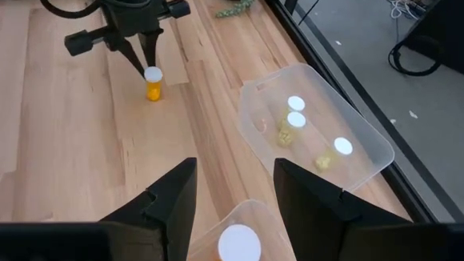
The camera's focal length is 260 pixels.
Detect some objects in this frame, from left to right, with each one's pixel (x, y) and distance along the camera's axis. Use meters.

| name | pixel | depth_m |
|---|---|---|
| clear plastic bin | [262, 106] | 0.462 |
| clear bottle with white cap | [294, 103] | 0.388 |
| clear bottle with white cap | [295, 122] | 0.370 |
| clear bottle with white cap | [342, 146] | 0.356 |

